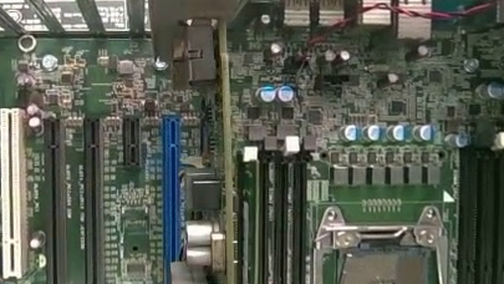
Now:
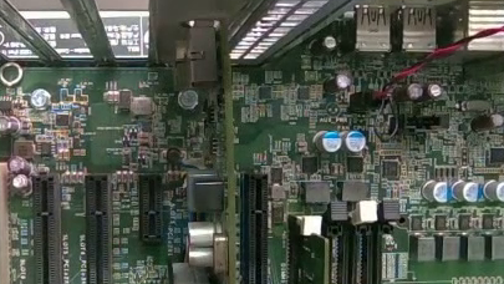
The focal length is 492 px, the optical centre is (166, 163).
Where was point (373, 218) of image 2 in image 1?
[296, 149]
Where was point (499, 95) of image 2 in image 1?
[398, 60]
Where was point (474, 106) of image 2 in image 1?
[379, 69]
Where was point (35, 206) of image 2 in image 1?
[46, 142]
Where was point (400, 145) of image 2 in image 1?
[322, 98]
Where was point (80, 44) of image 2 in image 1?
[79, 21]
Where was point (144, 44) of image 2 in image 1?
[127, 20]
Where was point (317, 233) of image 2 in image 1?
[254, 159]
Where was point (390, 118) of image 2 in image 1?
[314, 78]
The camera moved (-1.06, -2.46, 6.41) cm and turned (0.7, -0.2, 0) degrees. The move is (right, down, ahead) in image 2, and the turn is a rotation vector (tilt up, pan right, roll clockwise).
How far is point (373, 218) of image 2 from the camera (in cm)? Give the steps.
Match in image 1: (296, 149)
Lens distortion: small
Corrected for the turn = (296, 149) rotated by (-0.7, 0.2, 0) degrees = (298, 155)
Parallax in x = 298 - 373 = -75 px
Pixels from centre = 298 - 166 = 132 px
Depth = (focal length · move right - pixels from centre · move ahead) / parallax = (492 · (-1.06) - 132 · 6.41) / (-75) = (-521.52 - 846.12) / (-75) = -1367.64 / (-75) = 18.2 cm
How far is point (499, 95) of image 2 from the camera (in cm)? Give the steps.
Match in image 1: (398, 60)
Lens distortion: small
Corrected for the turn = (398, 60) rotated by (-0.7, 0.2, 0) degrees = (400, 66)
Parallax in x = 400 - 499 = -99 px
Pixels from centre = 400 - 166 = 234 px
Depth = (focal length · move right - pixels from centre · move ahead) / parallax = (492 · (-1.06) - 234 · 6.41) / (-99) = (-521.52 - 1499.94) / (-99) = -2021.46 / (-99) = 20.4 cm
